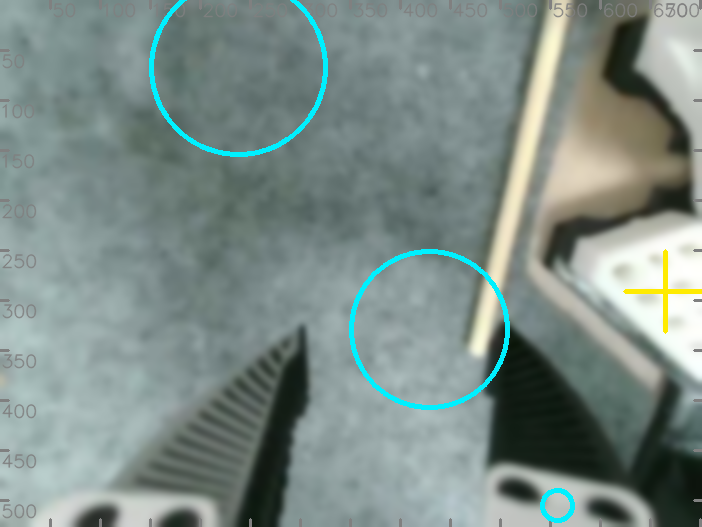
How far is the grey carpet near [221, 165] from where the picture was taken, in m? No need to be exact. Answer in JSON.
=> {"answer_m": 0.14}
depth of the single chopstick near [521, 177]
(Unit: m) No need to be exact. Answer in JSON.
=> {"answer_m": 0.14}
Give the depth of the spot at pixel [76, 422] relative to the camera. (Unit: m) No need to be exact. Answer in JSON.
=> {"answer_m": 0.17}
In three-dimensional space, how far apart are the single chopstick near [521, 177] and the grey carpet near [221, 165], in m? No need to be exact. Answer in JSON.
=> {"answer_m": 0.09}
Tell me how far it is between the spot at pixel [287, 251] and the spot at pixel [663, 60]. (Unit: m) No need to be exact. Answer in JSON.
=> {"answer_m": 0.11}
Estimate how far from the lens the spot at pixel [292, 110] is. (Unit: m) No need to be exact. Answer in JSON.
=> {"answer_m": 0.14}
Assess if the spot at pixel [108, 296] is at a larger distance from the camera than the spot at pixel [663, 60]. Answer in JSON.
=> {"answer": true}
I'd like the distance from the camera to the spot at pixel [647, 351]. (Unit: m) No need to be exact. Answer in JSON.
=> {"answer_m": 0.14}
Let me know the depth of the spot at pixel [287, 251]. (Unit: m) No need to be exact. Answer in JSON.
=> {"answer_m": 0.15}
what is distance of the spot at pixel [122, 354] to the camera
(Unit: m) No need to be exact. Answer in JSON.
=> {"answer_m": 0.16}
